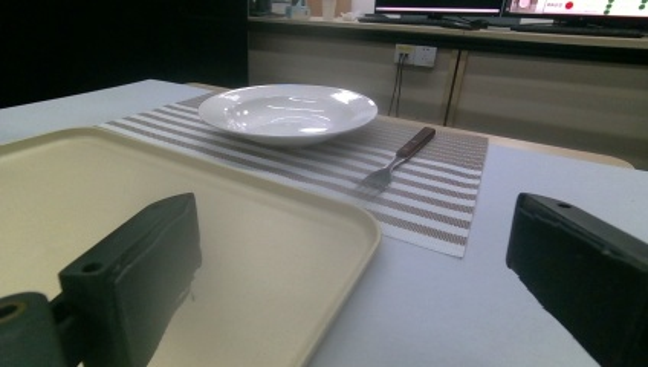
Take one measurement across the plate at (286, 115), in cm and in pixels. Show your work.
Actual size ~ 19.7 cm
Opposite edges: (199, 115), (376, 115)
Size in the image = 376 - 199 = 177 px
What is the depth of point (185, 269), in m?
0.080
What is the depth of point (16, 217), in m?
0.241
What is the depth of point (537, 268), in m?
0.081
